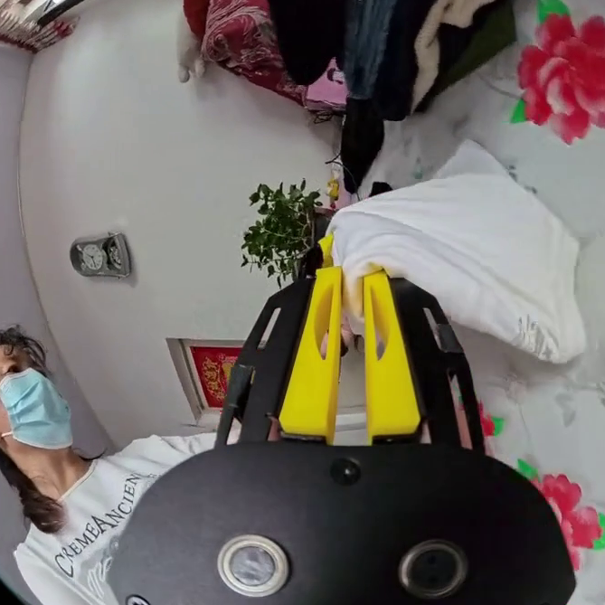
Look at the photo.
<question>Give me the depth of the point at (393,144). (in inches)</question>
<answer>19.4 in</answer>
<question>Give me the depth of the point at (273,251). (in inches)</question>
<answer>38.5 in</answer>
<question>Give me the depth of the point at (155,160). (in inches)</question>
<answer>46.9 in</answer>
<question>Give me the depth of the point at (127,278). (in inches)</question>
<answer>60.0 in</answer>
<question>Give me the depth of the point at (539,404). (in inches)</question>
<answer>5.9 in</answer>
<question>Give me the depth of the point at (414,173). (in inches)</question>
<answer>16.0 in</answer>
